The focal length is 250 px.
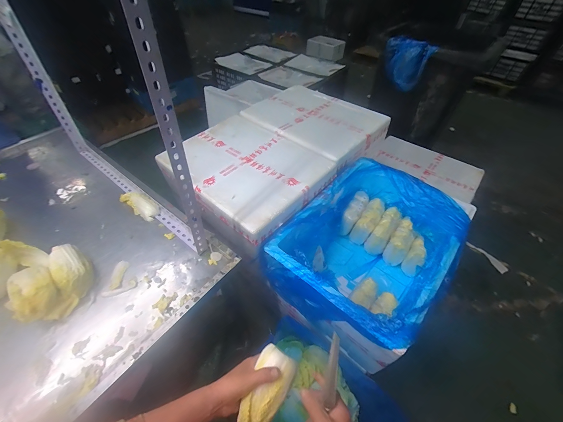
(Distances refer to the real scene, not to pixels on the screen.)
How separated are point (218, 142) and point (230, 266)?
609 mm

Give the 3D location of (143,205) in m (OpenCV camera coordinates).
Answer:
(-0.434, -0.019, 0.784)

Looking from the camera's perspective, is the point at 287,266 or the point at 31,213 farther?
the point at 31,213

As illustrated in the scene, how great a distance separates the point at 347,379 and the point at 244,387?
0.555 m

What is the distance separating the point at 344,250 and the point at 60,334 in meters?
0.904

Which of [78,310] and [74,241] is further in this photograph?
[74,241]

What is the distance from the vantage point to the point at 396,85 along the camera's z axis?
4.730 feet

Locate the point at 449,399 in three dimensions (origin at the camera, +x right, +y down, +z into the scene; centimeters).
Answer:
(74.5, 84.0, 110.5)

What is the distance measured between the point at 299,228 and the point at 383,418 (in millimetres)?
550

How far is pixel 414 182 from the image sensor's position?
2.956 ft

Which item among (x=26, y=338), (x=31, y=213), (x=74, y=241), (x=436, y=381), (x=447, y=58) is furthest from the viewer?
(x=447, y=58)

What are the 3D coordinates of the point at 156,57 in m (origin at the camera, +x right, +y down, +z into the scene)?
(-0.178, -0.218, 0.352)

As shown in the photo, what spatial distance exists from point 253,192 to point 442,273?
0.608 metres

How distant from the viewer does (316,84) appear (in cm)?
175.4

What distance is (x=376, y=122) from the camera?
1096 millimetres

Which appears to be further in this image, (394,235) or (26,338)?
(394,235)

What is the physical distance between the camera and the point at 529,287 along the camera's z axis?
1439 mm

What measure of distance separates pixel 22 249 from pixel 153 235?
30.7cm

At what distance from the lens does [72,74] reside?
197.5 cm

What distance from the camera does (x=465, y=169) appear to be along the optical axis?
1413 mm

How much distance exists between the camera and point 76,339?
532mm

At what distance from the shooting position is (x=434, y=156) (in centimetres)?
150.7

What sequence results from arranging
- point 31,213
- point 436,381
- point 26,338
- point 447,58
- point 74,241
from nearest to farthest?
point 26,338 → point 74,241 → point 31,213 → point 436,381 → point 447,58
